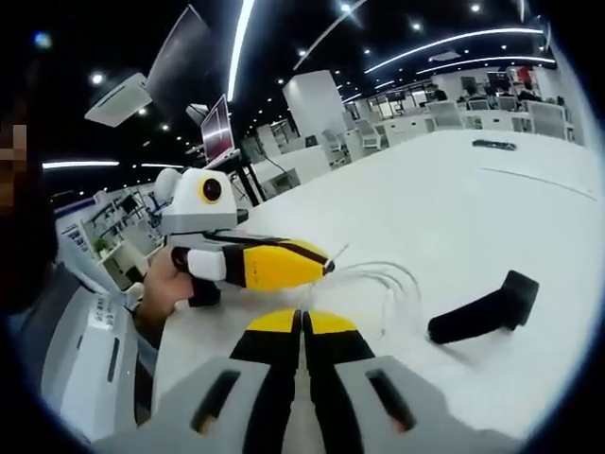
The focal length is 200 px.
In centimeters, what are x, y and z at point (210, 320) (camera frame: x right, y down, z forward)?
(-10.1, 10.6, 18.6)

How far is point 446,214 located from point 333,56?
5163 millimetres

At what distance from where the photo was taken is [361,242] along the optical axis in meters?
0.222

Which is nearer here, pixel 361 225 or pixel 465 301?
pixel 465 301

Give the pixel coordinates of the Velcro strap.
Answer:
(484, 310)

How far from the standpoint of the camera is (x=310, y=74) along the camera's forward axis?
3917 mm

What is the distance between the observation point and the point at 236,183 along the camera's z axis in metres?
1.793

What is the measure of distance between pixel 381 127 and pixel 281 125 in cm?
318.9

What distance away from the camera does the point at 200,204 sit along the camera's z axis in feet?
0.568

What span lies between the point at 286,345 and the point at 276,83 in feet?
18.023

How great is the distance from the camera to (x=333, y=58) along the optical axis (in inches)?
139.23

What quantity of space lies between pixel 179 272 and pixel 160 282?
35 mm

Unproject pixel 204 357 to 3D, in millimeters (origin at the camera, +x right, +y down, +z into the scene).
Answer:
(-89, 123, 138)

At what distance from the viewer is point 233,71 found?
256.3 cm

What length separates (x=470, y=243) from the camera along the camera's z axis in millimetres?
140

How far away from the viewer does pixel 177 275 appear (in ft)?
0.605

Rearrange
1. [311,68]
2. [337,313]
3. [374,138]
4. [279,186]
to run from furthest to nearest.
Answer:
[311,68], [374,138], [279,186], [337,313]

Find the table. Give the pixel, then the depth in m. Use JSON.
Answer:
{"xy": [444, 203], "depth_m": 0.217}

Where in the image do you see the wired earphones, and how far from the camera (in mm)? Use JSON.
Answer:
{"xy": [383, 284], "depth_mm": 153}

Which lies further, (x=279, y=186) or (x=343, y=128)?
(x=343, y=128)
